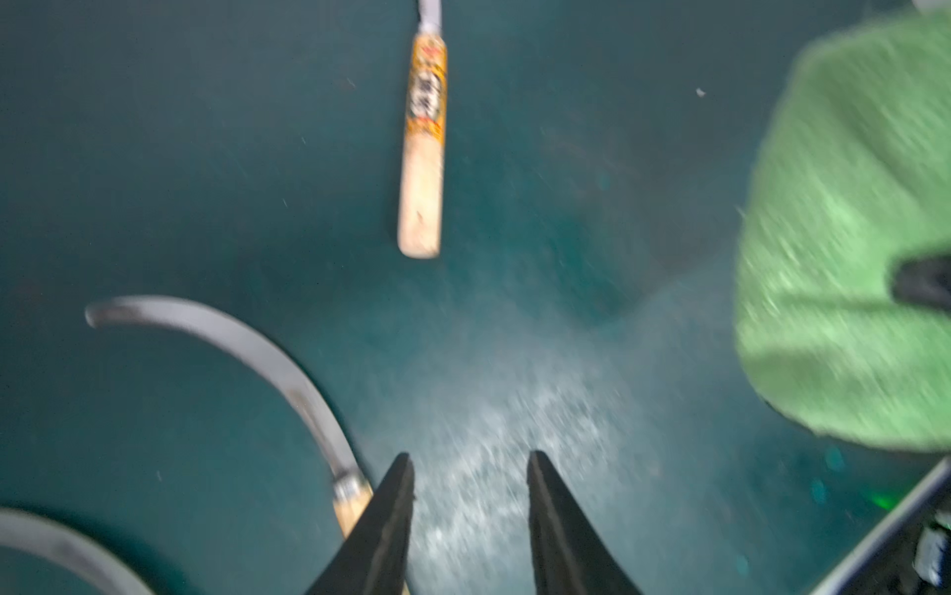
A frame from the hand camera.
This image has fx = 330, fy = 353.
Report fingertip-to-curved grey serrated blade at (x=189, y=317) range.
0.180 meters.
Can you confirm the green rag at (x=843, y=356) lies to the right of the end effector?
Yes.
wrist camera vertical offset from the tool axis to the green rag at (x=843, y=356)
0.012 meters up.
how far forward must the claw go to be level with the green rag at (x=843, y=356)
0.037 meters.
